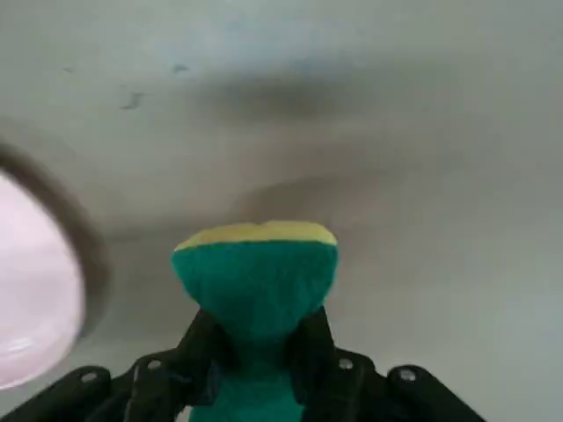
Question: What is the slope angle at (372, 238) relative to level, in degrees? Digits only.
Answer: 0

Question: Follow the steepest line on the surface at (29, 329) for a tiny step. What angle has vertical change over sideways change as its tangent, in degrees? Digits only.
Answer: 21

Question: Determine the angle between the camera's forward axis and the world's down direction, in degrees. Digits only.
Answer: 23

